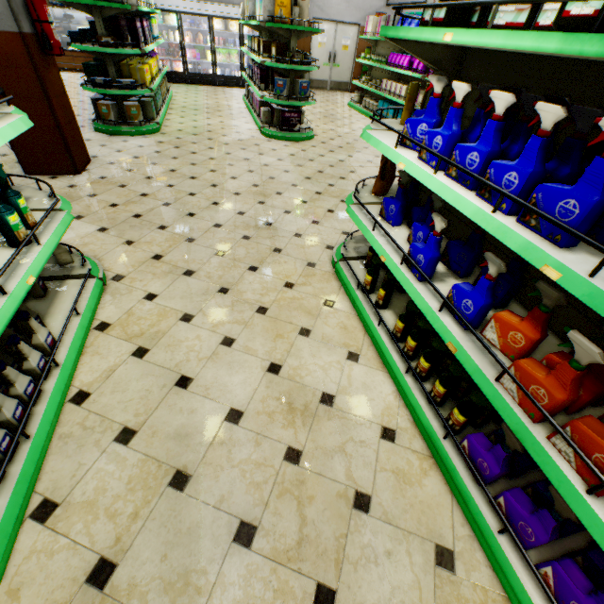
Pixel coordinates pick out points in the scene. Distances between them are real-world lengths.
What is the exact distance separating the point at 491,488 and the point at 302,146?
6.68 metres

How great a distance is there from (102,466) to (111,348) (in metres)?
0.86

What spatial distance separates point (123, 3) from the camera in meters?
5.04

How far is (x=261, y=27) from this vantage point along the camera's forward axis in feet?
24.1

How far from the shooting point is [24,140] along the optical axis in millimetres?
3992

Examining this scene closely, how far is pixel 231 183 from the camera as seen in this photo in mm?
4707

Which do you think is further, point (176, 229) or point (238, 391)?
point (176, 229)

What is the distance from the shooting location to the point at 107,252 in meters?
3.09

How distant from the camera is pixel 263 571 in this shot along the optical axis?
1.39 m

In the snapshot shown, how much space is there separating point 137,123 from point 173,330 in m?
5.76

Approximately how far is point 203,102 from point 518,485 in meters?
11.1

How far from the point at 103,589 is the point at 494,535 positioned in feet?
5.87

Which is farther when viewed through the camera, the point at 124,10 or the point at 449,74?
the point at 124,10

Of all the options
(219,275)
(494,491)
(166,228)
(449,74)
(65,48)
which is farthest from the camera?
(65,48)

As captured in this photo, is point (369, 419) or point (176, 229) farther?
point (176, 229)

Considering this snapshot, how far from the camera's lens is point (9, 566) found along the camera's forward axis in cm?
132

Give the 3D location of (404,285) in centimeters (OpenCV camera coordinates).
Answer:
(66, -11, 194)

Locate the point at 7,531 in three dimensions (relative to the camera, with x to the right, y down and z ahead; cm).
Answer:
(-129, 101, 132)

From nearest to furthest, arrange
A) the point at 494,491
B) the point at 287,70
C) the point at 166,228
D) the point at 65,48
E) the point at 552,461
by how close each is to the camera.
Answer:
the point at 552,461 → the point at 494,491 → the point at 166,228 → the point at 287,70 → the point at 65,48

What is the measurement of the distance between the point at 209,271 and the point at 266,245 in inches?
29.8

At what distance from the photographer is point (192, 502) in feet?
5.12

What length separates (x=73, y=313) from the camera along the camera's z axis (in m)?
2.24

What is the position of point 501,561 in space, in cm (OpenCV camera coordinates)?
(92, 120, 140)
